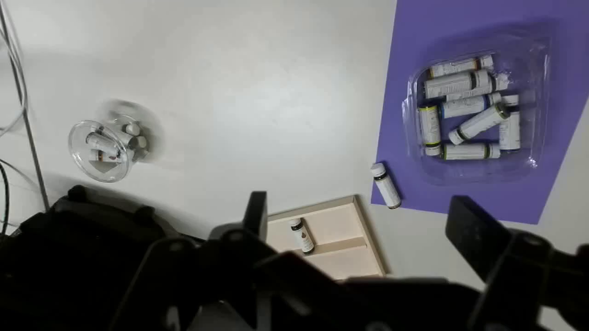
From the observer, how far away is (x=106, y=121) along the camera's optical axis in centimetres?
64.3

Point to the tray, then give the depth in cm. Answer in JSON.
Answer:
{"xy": [478, 168], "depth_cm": 51.9}

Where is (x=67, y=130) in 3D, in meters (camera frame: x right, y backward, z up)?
(-0.457, -0.676, 0.074)

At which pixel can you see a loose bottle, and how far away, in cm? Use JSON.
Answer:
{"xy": [386, 186], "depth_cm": 54.6}

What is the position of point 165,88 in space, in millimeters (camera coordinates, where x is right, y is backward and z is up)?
(-227, -585, 137)

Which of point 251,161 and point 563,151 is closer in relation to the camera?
point 563,151

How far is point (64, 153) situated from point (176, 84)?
0.328 meters

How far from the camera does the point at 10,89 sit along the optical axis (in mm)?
662

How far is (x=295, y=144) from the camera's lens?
1.886 feet

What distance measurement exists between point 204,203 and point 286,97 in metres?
0.285

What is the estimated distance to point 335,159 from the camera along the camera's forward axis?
56.9 cm

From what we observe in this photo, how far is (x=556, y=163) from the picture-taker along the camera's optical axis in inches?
19.33

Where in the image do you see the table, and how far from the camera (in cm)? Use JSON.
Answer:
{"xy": [408, 245], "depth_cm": 60.9}

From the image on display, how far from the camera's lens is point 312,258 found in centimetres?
66.3

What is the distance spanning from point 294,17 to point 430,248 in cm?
44.7

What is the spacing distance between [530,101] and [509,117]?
0.048 meters

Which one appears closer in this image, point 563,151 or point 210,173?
point 563,151

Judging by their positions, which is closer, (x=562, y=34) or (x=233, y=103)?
(x=562, y=34)

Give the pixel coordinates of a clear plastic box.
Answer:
(529, 133)

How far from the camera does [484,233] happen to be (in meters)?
0.130

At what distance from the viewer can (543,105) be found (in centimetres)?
45.9
